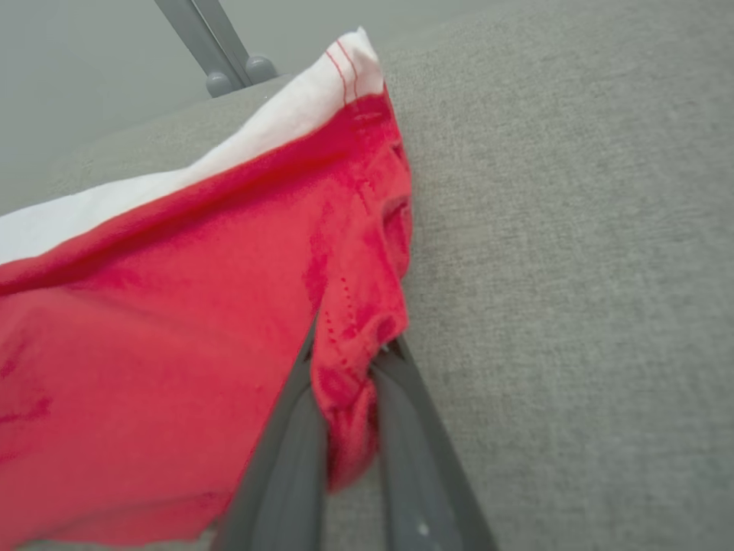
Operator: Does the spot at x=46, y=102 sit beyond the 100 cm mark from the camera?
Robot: Nope
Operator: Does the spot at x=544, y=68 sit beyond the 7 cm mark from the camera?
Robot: Yep
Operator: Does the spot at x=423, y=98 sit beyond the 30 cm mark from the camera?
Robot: Nope
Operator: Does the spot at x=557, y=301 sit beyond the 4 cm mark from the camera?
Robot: Yep
